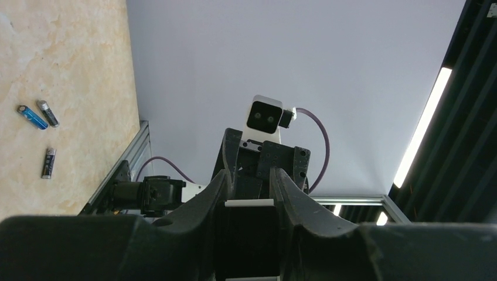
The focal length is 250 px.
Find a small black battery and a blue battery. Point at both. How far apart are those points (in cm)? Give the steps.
Small black battery: at (42, 103), depth ≈ 32.7 cm
Blue battery: at (31, 116), depth ≈ 30.9 cm
Gap in the image plane ≈ 1.9 cm
Depth gap = 32.7 - 30.9 = 1.8 cm
Straight-line distance = √(gap in the image plane² + depth gap²) = √(1.9² + 1.8²) = 2.6 cm
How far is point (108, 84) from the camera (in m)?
0.531
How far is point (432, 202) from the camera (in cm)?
217.8
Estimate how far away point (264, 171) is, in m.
0.311
